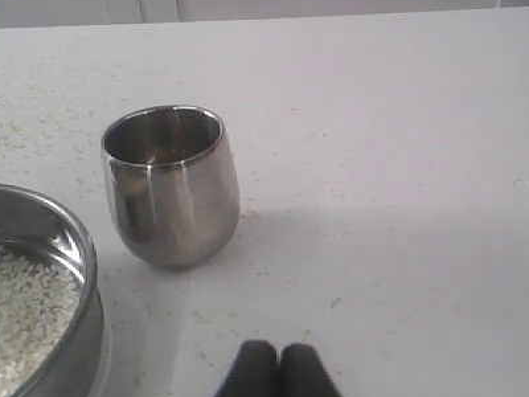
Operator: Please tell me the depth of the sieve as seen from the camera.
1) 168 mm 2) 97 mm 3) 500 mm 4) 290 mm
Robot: 4
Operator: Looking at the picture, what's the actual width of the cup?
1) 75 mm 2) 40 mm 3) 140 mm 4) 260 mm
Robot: 1
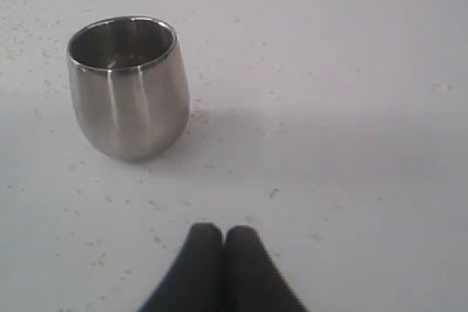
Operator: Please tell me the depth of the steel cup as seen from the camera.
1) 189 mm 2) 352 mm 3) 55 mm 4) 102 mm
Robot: 2
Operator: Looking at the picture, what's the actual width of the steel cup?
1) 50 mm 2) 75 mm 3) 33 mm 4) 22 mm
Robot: 2
